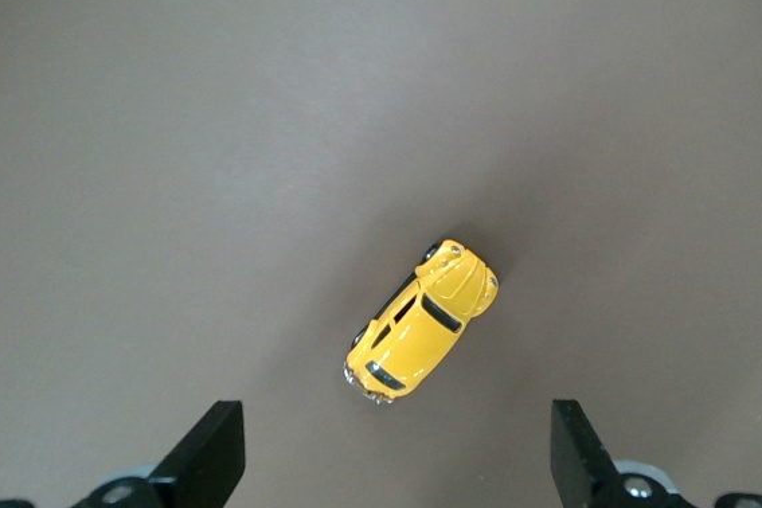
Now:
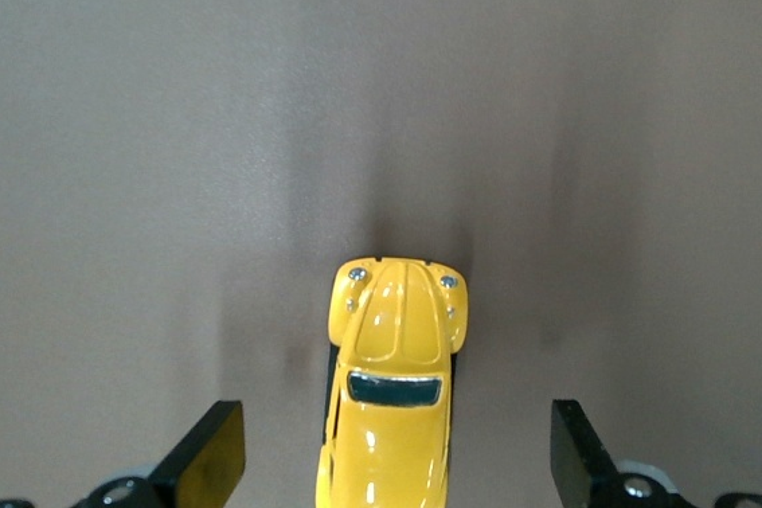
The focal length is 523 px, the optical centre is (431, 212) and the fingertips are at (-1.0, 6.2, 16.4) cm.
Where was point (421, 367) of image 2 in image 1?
[457, 313]
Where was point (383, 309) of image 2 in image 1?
[458, 275]
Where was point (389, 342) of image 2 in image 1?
[450, 291]
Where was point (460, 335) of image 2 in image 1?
[482, 309]
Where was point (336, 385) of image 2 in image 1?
[410, 294]
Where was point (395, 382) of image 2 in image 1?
[442, 311]
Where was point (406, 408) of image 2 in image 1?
[442, 327]
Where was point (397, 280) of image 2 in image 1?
[471, 265]
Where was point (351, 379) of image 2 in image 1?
[424, 296]
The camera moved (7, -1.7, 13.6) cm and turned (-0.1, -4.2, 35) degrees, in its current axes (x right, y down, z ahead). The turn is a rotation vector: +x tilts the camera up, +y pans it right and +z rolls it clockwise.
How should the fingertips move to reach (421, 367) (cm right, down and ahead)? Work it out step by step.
In image 1: (457, 313)
Lens distortion: small
Without the rotation = (457, 313) rotated by (0.1, 4.2, -35) degrees = (547, 268)
Shift in x = 547 - 421 = 126 px
Pixels from centre = 547 - 431 = 116 px
Depth = (focal length * move right - pixels from centre * move ahead) / shift = (523 * 7 - 116 * 13.6) / 126 = (3661 - 1577.6) / 126 = 2083.4 / 126 = 16.5 cm
Right of the camera = (x - centre x) * depth / focal length = (421 - 431) * 16.5 / 523 = -0.3 cm
Down from the camera = (y - centre y) * depth / focal length = (367 - 212) * 16.5 / 523 = 4.9 cm
From the fingertips = (right, down, depth) - fingertips = (-0.3, 4.9, 16.5) - (-1.0, 6.2, 16.4) = (0.7, -1.3, 0.1) cm
Is that point where the fingertips would close? maybe
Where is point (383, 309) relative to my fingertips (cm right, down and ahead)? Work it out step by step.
In image 1: (458, 275)
Lens distortion: small
Without the rotation = (458, 275) rotated by (0.1, 4.2, -35) degrees = (526, 236)
Shift in x = 526 - 383 = 143 px
Pixels from centre = 526 - 431 = 95 px
Depth = (focal length * move right - pixels from centre * move ahead) / shift = (523 * 7 - 95 * 13.6) / 143 = (3661 - 1292) / 143 = 2369 / 143 = 16.6 cm
Right of the camera = (x - centre x) * depth / focal length = (383 - 431) * 16.6 / 523 = -1.5 cm
Down from the camera = (y - centre y) * depth / focal length = (309 - 212) * 16.6 / 523 = 3.1 cm
From the fingertips = (right, down, depth) - fingertips = (-1.5, 3.1, 16.6) - (-1.0, 6.2, 16.4) = (-0.5, -3.1, 0.2) cm
Is that point where the fingertips would close? no
